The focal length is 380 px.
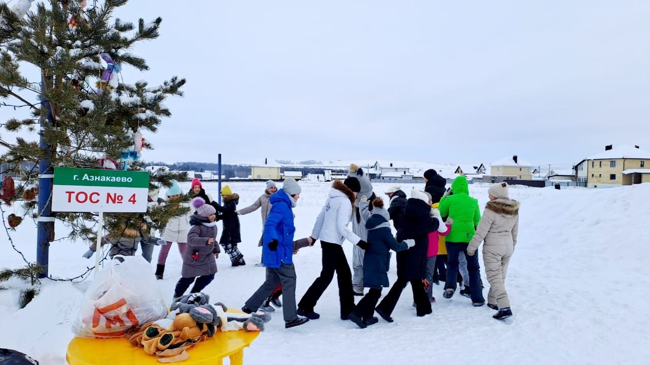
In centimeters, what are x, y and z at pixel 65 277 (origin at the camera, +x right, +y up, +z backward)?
(-473, -173, -685)

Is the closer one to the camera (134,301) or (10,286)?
(134,301)

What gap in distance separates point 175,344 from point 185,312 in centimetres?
32

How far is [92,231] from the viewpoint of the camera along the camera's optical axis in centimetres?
520

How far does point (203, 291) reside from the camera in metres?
6.40

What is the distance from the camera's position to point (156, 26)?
4672 millimetres

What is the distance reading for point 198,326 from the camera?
2766mm

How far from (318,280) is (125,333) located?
2771 mm

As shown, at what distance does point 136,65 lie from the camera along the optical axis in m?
5.21

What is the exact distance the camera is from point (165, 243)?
7.28 metres

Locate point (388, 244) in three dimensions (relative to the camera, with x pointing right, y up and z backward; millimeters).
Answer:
(847, -820, -4996)

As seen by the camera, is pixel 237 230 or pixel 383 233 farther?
pixel 237 230

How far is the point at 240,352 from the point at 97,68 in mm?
3830

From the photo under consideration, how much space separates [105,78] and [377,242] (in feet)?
13.3

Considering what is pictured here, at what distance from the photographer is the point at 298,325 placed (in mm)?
4895

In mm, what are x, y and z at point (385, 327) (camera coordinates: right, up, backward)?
(796, -1917, -4969)

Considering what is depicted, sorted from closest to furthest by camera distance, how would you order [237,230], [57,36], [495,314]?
[57,36] < [495,314] < [237,230]

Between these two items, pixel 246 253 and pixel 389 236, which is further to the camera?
pixel 246 253

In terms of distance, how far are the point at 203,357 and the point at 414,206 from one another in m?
3.61

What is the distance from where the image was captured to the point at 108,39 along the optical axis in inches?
182

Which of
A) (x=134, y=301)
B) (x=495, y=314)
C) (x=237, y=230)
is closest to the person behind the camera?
(x=134, y=301)

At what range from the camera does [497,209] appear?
534 cm

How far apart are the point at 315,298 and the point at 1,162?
4.23 metres
